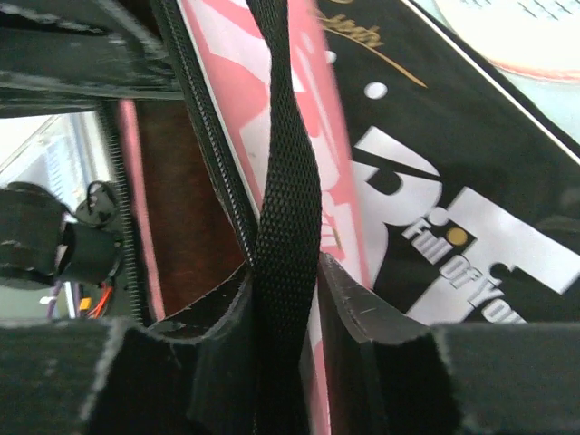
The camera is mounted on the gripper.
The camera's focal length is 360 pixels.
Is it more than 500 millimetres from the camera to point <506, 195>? no
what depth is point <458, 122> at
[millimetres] 265 millimetres
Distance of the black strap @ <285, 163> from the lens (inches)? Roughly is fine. 4 inches
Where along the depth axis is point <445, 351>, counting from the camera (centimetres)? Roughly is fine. 3 centimetres
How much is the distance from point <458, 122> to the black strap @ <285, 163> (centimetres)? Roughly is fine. 21 centimetres
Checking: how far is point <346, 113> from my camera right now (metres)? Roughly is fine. 0.30 metres
